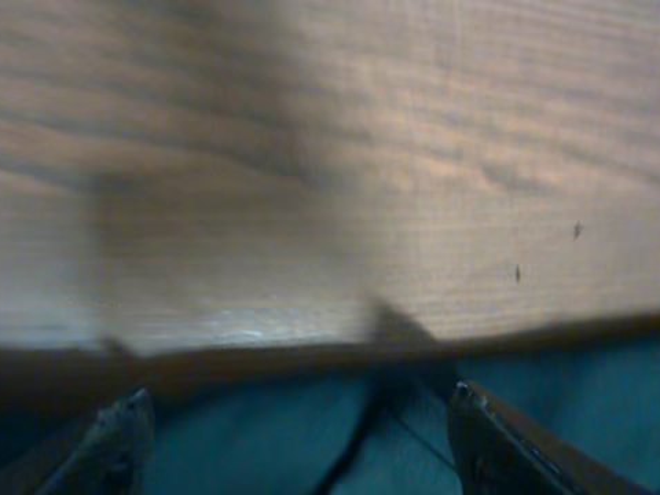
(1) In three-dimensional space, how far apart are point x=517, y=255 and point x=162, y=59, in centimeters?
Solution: approximately 16.6 cm
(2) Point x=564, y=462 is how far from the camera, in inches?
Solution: approximately 2.5 in
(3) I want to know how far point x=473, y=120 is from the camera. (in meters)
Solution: approximately 0.198 m
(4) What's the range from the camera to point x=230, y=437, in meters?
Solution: approximately 0.160 m
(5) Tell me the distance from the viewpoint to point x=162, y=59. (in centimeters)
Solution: approximately 15.9 cm
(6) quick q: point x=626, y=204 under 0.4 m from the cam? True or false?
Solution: true
